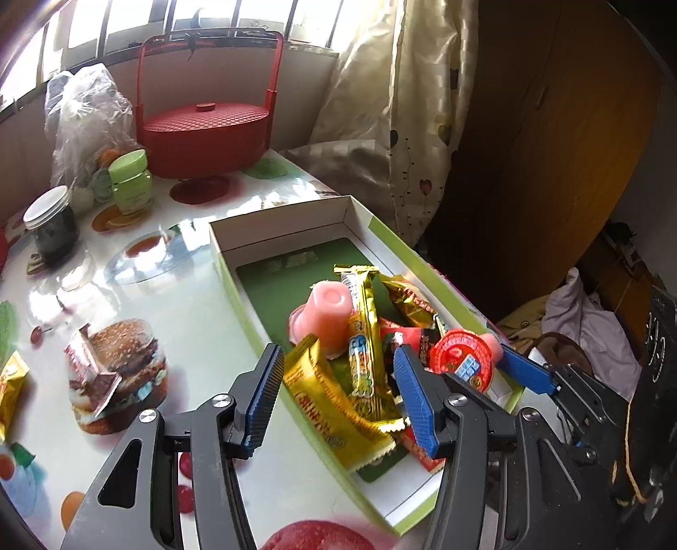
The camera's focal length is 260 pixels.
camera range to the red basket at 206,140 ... 26.8 cm
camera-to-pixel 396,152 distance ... 52.2 cm
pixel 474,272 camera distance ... 87.3 cm
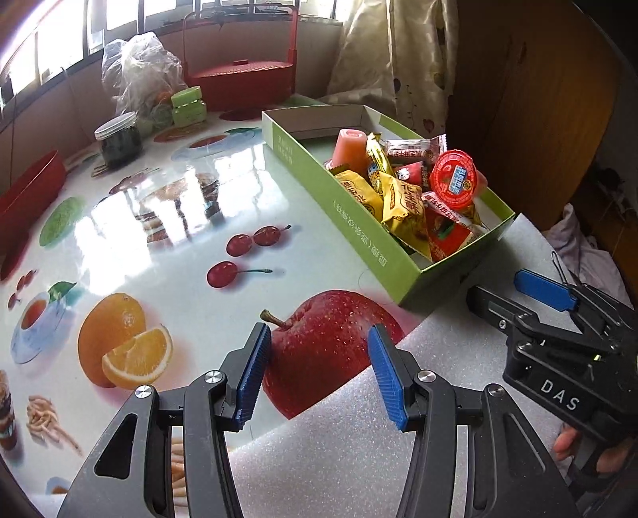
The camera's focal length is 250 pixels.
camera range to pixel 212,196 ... 19.2 cm
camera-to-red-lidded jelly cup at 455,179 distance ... 16.2 cm
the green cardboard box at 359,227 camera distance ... 15.1 cm
